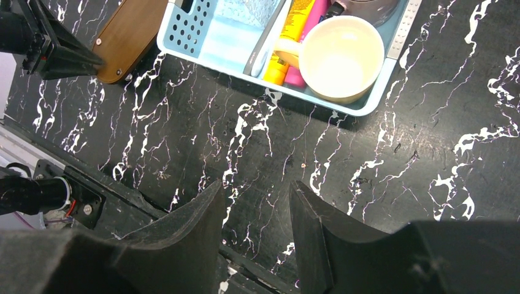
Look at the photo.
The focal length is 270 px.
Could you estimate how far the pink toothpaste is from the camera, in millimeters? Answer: 355 millimetres.
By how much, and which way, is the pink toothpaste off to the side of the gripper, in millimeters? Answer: 55 millimetres right.
